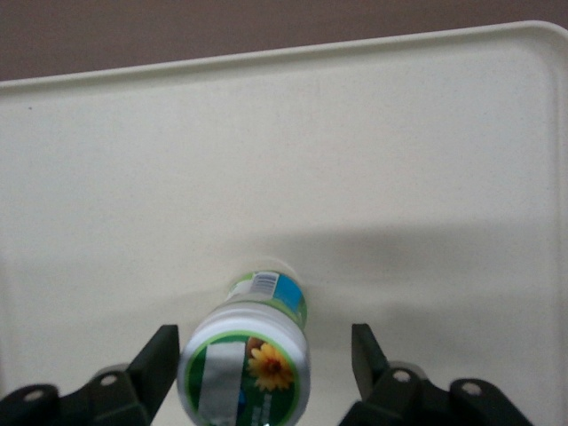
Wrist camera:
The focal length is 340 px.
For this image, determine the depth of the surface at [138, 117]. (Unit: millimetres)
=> 215 mm
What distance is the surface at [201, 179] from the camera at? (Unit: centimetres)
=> 21.6 cm
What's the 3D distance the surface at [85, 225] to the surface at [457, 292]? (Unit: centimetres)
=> 24.3 cm
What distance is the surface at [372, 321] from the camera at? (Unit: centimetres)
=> 21.8 cm
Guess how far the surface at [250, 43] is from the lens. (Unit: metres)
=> 0.209 m
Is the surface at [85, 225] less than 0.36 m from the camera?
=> yes
